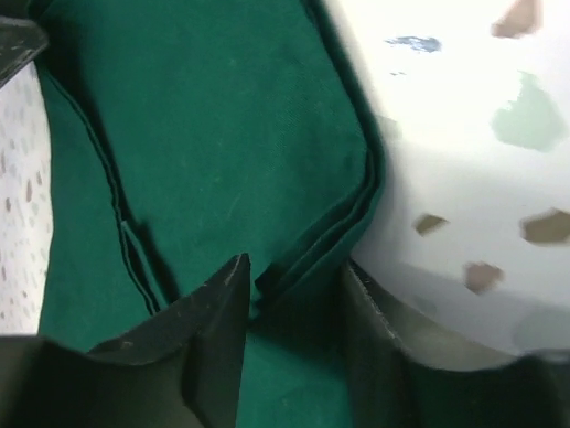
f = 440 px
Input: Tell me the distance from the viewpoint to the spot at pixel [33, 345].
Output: Somewhere near 3.6 centimeters.
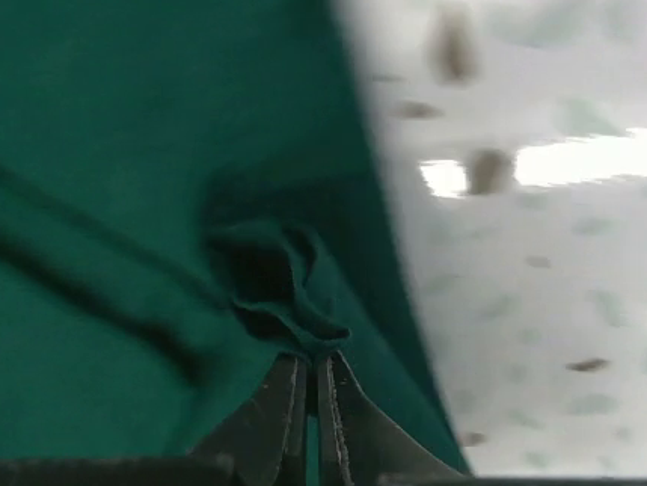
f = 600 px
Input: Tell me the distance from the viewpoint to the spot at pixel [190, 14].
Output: Somewhere near 20.1 centimeters.
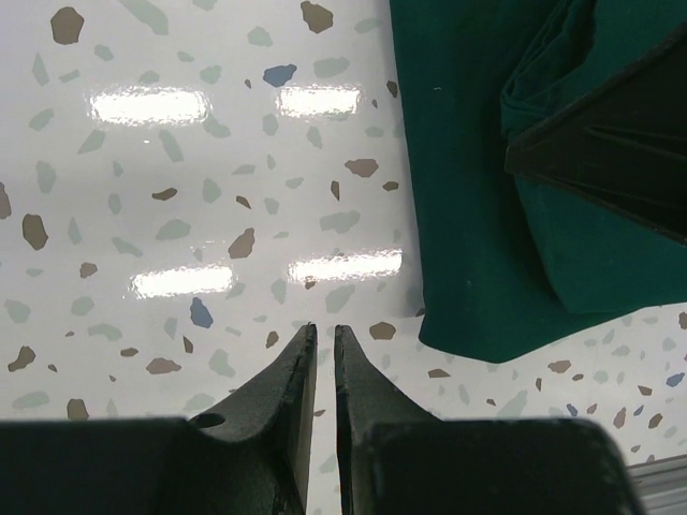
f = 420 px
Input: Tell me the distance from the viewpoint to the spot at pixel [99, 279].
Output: Somewhere near 25.0 centimeters.
